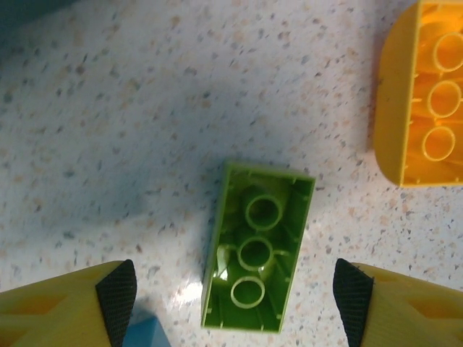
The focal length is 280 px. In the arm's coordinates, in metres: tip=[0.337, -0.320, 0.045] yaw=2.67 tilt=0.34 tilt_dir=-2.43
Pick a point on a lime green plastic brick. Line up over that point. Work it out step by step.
Lime green plastic brick: at (257, 278)
Spot straight below the gripper: (231, 259)
Offset right in the image ≈ 0.009 m
Offset up in the image ≈ -0.008 m
Image right, in the arm's axes = (cos(yaw), sin(yaw)) = (cos(2.67), sin(2.67)) = (-0.891, 0.454)
Image up, in the arm's axes = (-sin(yaw), cos(yaw)) = (-0.454, -0.891)
Move = offset right * image right + offset up * image up = 0.009 * (-0.891, 0.454) + (-0.008) * (-0.454, -0.891) = (-0.004, 0.011) m
Goal = tip + move = (0.337, -0.320) + (-0.004, 0.011) = (0.333, -0.309) m
Length of the move = sqrt((-0.004)^2 + 0.011^2) = 0.012 m
Lined up before moving (within 0.02 m)? 0.012 < 0.02, so yes
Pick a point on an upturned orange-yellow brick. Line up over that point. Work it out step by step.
Upturned orange-yellow brick: at (423, 93)
Spot straight below the gripper: (231, 259)
Offset right in the image ≈ 0.070 m
Offset up in the image ≈ 0.061 m
Image right, in the arm's axes = (cos(yaw), sin(yaw)) = (cos(2.67), sin(2.67)) = (-0.891, 0.454)
Image up, in the arm's axes = (-sin(yaw), cos(yaw)) = (-0.454, -0.891)
Move = offset right * image right + offset up * image up = 0.070 * (-0.891, 0.454) + 0.061 * (-0.454, -0.891) = (-0.090, -0.023) m
Goal = tip + move = (0.337, -0.320) + (-0.090, -0.023) = (0.247, -0.343) m
Length of the move = sqrt((-0.090)^2 + (-0.023)^2) = 0.093 m
Lined up before moving (within 0.02 m)? 0.093 >= 0.02, so no
